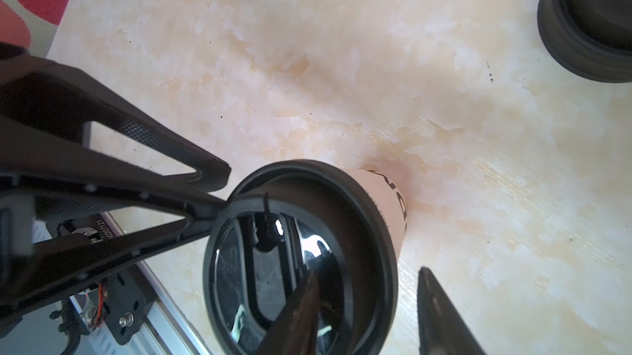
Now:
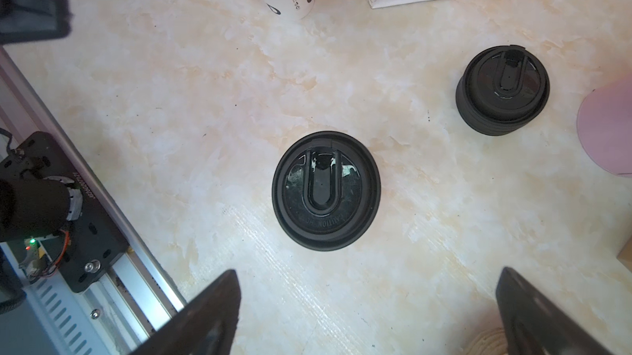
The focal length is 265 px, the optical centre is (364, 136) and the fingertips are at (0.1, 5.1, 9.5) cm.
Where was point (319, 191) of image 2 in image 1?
[266, 296]
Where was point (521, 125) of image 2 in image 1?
out of view
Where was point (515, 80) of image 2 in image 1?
out of view
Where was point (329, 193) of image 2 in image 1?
[284, 298]
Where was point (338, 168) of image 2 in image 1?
[292, 247]
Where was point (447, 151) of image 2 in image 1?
[534, 128]
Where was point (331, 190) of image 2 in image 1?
[287, 292]
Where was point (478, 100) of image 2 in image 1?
[594, 19]
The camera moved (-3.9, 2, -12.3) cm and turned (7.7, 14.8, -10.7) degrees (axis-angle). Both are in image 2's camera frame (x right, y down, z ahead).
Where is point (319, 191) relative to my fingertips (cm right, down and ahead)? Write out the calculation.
Same point in image 1: (266, 296)
Lens distortion: small
Without the rotation = (266, 296) rotated by (-7.7, -14.8, 10.7) degrees = (119, 349)
Disparity in x = 119 − 319 = -200 px
Pixels from centre = 119 − 364 = -245 px
Depth = (focal length × move right − pixels from centre × move ahead) ÷ disparity = (265 × (-3.9) − (-245) × (-12.3)) ÷ (-200) = (-1033.5 − 3013.5) ÷ (-200) = -4047 ÷ (-200) = 20.2 cm
Right of the camera ≈ -3.4 cm
Down from the camera ≈ 3.9 cm
From the fingertips = (right, down, depth) − fingertips = (-3.4, 3.9, 20.2) − (0.1, 5.1, 9.5) = (-3.5, -1.2, 10.7) cm
Is that point where the fingertips would close? no
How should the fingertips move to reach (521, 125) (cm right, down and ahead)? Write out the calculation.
Same point in image 1: out of view, so can't triangulate
Depth ≈ 28.6 cm
Right of the camera ≈ 17.0 cm
Down from the camera ≈ -1.0 cm
From the fingertips = (right, down, depth) − fingertips = (17.0, -1.0, 28.6) − (0.1, 5.1, 9.5) = (16.9, -6.1, 19.1) cm
Is that point where the fingertips would close? no
